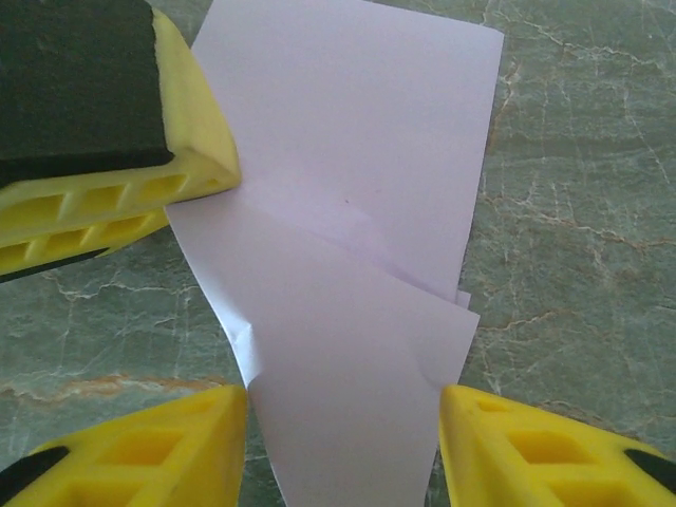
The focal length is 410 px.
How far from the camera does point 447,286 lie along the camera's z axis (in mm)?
124

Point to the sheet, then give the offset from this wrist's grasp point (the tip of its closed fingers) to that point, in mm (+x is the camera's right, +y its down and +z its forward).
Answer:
[343, 406], offset (0, 7, 19)

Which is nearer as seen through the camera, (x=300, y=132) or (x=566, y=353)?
(x=566, y=353)

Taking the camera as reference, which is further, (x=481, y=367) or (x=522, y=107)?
(x=522, y=107)

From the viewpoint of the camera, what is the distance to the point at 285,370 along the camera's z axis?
116 mm

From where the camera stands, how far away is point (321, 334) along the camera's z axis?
4.66 inches

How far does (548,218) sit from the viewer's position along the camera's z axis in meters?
0.128

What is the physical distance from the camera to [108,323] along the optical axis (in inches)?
5.11

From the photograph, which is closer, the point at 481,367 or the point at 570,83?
the point at 481,367

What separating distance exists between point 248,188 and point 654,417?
0.443 feet

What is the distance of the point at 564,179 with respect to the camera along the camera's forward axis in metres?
0.132

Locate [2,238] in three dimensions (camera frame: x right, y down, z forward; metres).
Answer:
(-0.059, -0.002, 0.071)

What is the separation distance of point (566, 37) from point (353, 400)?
148 mm

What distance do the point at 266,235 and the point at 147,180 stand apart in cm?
5.3

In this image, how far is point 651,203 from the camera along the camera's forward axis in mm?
127

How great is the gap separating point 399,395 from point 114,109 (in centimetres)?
9.4

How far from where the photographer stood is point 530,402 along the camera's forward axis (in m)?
0.112

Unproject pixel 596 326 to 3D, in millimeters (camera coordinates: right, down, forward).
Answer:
(73, 22, 117)
